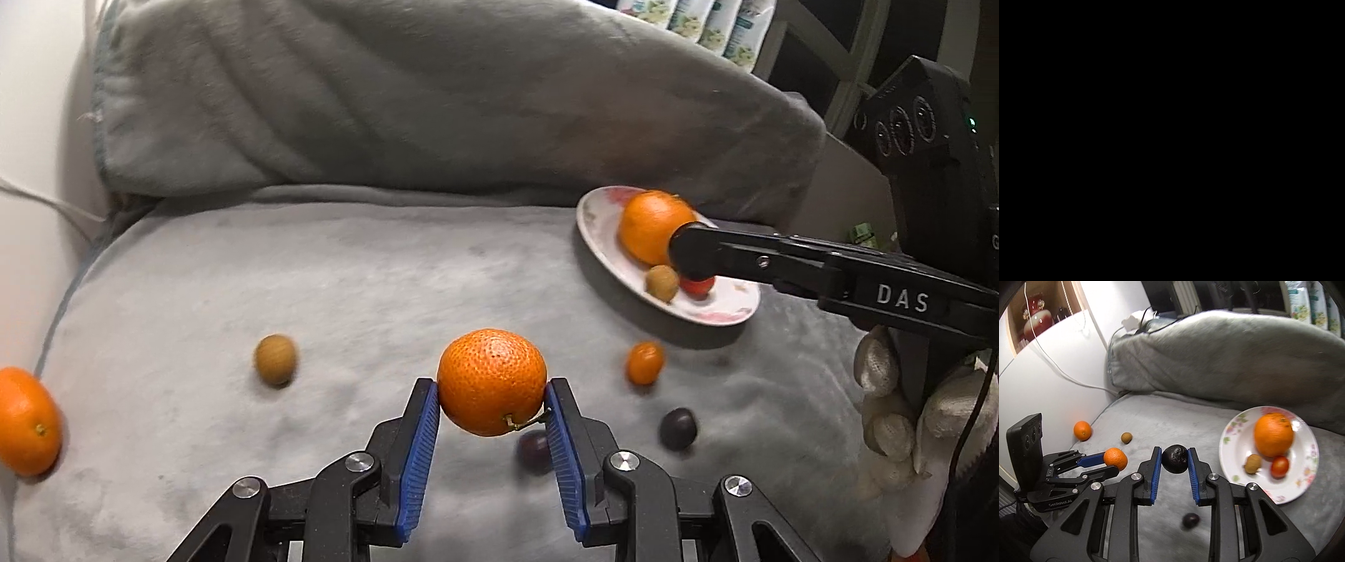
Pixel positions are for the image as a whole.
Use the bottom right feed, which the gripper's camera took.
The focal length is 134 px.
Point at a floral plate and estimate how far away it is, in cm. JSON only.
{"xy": [1235, 449], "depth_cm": 19.4}
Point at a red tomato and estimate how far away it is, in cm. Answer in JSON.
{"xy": [1279, 466], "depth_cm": 13.3}
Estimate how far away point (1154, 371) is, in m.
0.333
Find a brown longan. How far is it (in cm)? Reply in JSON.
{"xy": [1253, 463], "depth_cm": 15.7}
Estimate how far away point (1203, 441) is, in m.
0.244
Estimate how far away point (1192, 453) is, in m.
0.109
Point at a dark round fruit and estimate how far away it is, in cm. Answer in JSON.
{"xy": [1174, 459], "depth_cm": 11.0}
